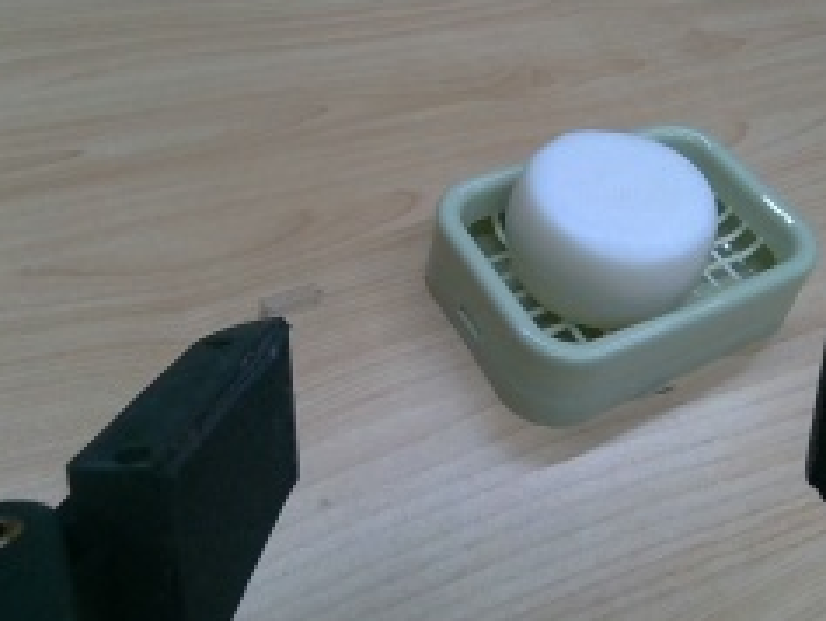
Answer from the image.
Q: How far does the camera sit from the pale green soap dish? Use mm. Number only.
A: 223
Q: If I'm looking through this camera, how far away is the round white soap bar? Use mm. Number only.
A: 233
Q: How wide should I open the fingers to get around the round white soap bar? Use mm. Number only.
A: 64
